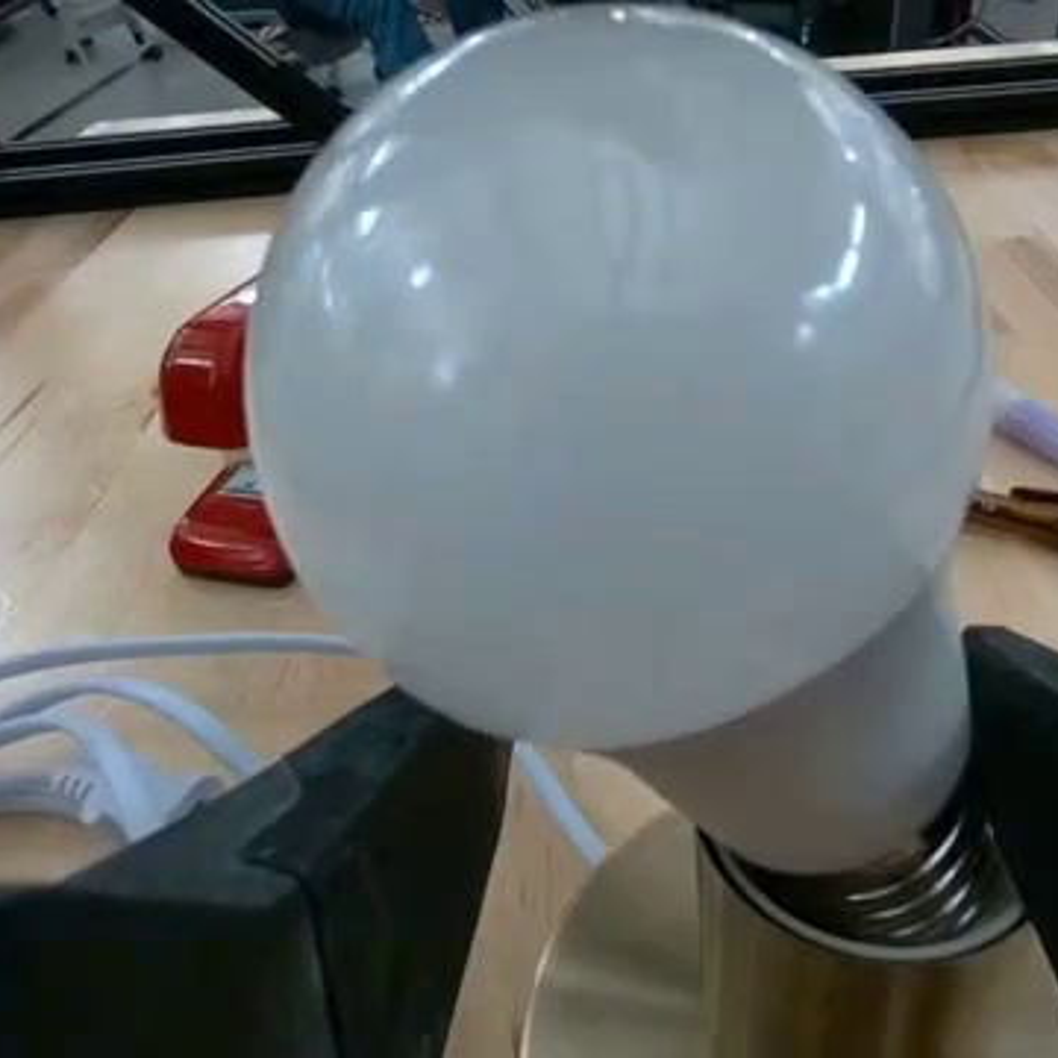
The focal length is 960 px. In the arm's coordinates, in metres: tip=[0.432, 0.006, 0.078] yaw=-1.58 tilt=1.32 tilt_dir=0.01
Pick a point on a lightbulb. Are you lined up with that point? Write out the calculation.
Lightbulb: pixel (627, 412)
Where the gripper would land if lowered straight down: below the image
Error right in the image: about -0.009 m
Error up in the image: about -0.029 m, after correcting for the viewing angle (in raw pixels, the point is above the landing spot)
Image right, in the arm's axes = (cos(yaw), sin(yaw)) = (cos(-1.58), sin(-1.58)) = (-0.009, -1.000)
Image up, in the arm's axes = (-sin(yaw), cos(yaw)) = (1.000, -0.009)
Move = error right * image right + error up * image up = -0.009 * (-0.009, -1.000) + (-0.029) * (1.000, -0.009) = (-0.029, 0.009) m
New position = tip + move = (0.432, 0.006) + (-0.029, 0.009) = (0.403, 0.015) m
Length of the move = sqrt((-0.029)^2 + 0.009^2) = 0.030 m
Lined up (within 0.02 m)? 0.030 >= 0.02, so no
